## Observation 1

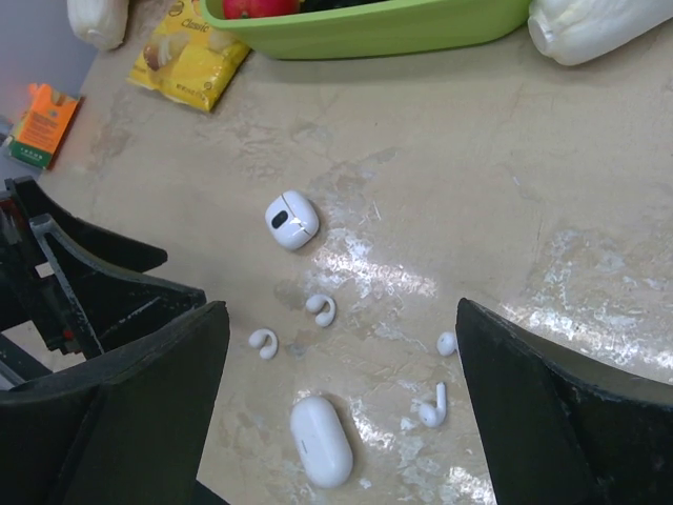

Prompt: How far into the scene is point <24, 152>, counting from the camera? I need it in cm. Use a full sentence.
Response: The distance from the camera to point <24, 152> comes out to 58.9 cm.

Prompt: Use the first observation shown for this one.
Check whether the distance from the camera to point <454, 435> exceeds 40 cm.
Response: nope

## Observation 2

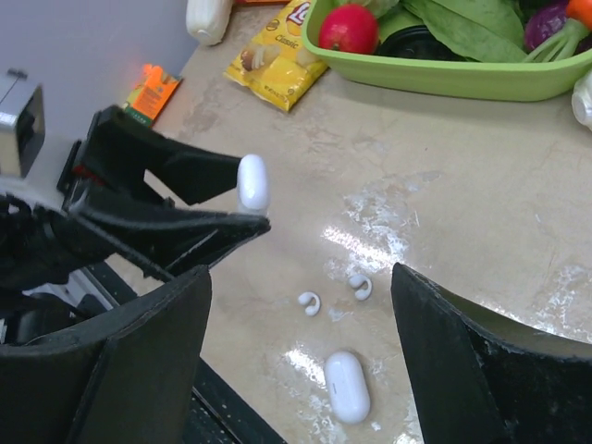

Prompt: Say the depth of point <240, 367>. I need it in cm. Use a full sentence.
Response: Relative to the camera, point <240, 367> sits at a depth of 43.5 cm.

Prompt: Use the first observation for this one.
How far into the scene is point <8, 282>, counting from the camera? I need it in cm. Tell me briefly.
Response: Point <8, 282> is at a depth of 23.8 cm.

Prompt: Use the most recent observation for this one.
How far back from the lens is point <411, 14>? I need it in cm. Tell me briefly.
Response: From the lens, point <411, 14> is about 49.2 cm away.

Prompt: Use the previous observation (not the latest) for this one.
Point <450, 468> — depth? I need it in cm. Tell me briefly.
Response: In camera coordinates, point <450, 468> has a depth of 28.2 cm.

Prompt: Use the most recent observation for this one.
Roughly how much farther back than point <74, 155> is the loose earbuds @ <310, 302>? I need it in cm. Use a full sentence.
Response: Relative to point <74, 155>, the loose earbuds @ <310, 302> are further back by 18.0 cm.

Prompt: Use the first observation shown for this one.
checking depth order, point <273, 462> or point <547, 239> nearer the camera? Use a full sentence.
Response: Comparing point <273, 462> and point <547, 239>, the smaller distance from the camera belongs to point <547, 239>.

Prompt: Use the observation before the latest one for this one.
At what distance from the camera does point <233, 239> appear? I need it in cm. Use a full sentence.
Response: From where the picture was taken, point <233, 239> is about 42.4 cm away.

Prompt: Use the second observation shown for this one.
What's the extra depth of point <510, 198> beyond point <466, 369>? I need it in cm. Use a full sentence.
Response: Point <510, 198> is farther from the camera than point <466, 369> by 28.5 cm.

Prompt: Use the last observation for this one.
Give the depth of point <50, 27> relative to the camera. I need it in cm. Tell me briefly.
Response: Point <50, 27> has a depth from the camera of 59.0 cm.

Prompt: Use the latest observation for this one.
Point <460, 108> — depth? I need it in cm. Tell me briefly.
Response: Point <460, 108> is at a depth of 42.4 cm.

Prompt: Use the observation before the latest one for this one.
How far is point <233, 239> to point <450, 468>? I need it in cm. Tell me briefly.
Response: Straight-line distance, point <233, 239> to point <450, 468>: 28.6 cm.

